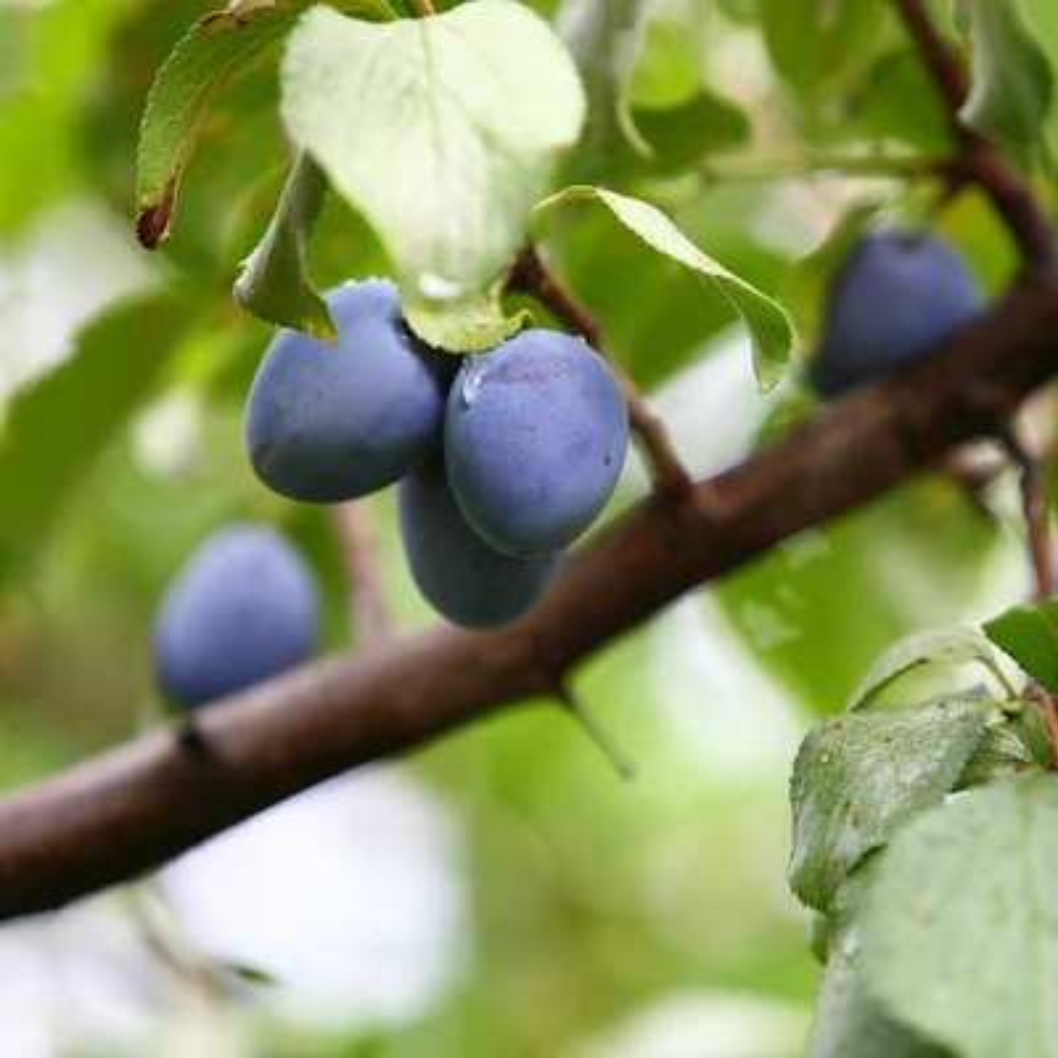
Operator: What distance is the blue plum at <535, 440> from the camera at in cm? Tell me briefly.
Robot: 41.6 cm, roughly.
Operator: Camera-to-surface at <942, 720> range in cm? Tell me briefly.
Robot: Close to 42.2 cm.
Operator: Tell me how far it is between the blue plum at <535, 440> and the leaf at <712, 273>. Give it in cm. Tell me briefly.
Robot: Around 4.2 cm.
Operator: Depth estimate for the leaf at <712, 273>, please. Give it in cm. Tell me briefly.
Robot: Estimated at 39.3 cm.
